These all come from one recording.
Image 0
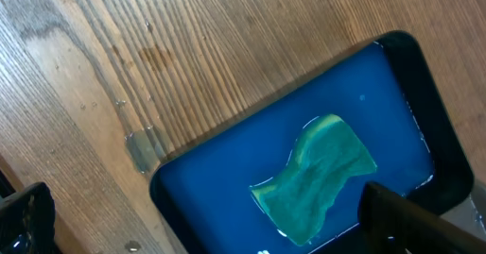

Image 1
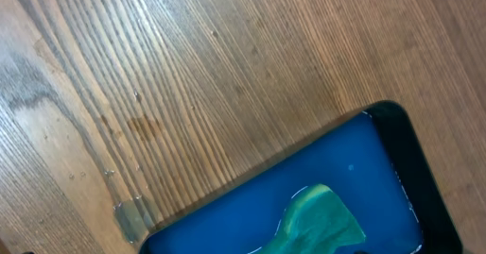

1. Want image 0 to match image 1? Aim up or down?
Up.
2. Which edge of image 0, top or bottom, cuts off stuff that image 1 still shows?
Top.
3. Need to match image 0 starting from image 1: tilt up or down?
Down.
